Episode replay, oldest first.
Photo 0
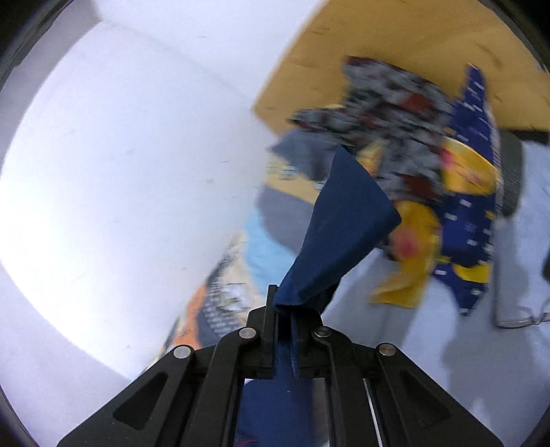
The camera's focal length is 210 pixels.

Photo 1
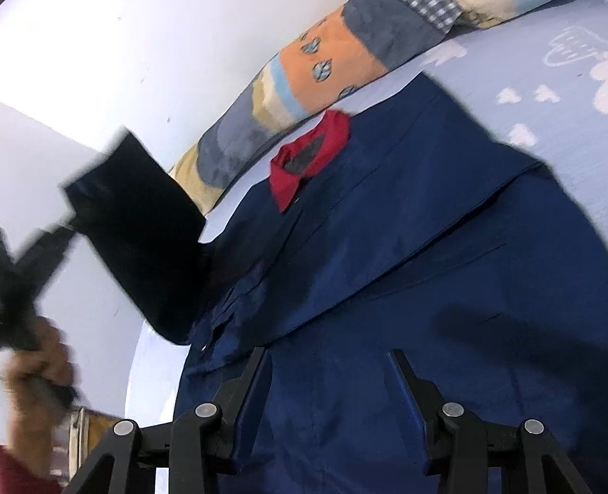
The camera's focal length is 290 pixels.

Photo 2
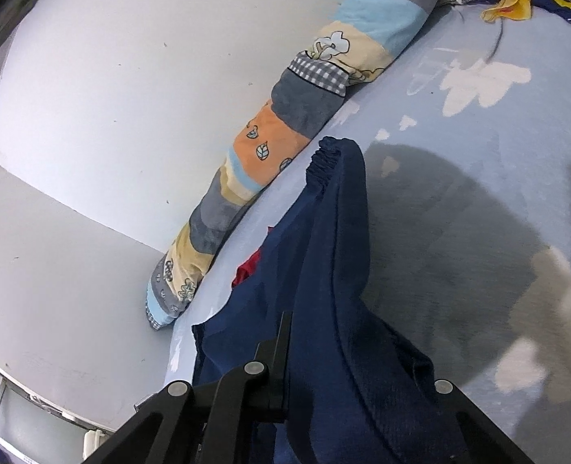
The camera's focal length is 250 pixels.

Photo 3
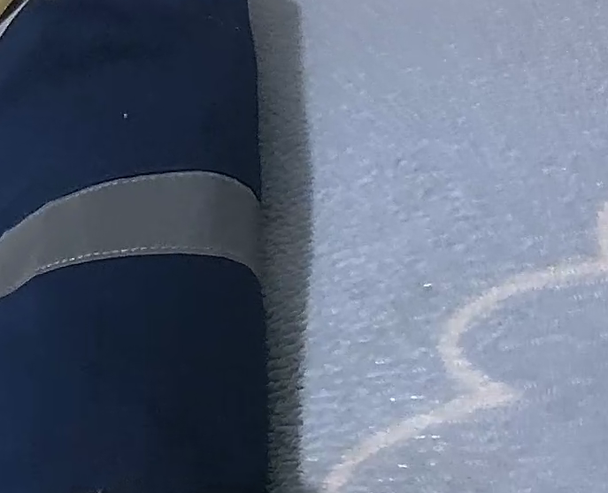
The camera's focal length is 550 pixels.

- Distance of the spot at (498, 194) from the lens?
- 126mm
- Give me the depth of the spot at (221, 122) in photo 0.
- 923mm
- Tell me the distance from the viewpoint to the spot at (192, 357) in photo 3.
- 115mm
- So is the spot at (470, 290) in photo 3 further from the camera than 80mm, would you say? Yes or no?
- yes
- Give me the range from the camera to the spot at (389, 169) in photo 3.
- 146mm
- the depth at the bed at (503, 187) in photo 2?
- 134mm
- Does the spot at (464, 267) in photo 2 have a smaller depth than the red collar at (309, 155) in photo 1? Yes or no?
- yes
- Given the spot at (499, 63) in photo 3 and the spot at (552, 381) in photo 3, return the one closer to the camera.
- the spot at (552, 381) in photo 3
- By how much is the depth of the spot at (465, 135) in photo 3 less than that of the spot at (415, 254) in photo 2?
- 46mm
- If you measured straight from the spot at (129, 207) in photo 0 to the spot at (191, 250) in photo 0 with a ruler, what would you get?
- 392mm
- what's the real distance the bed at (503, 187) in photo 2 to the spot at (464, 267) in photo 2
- 72mm
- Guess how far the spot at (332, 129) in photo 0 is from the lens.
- 396mm
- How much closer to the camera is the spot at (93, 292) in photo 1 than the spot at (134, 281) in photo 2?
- 292mm
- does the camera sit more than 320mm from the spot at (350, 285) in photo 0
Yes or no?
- yes
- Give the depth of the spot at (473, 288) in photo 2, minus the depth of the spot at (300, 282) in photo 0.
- 42mm
